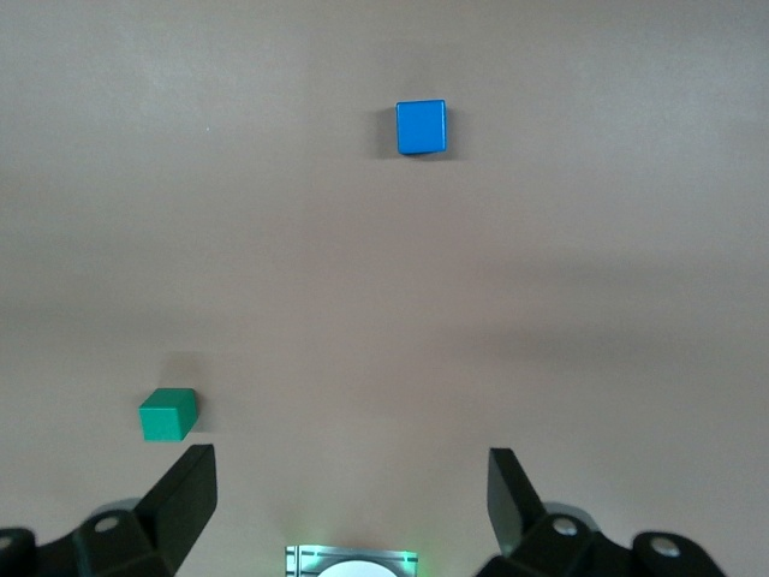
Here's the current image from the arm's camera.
Q1. What's the blue block located at column 421, row 119's width? In centimetres, please.
A1. 5.0cm

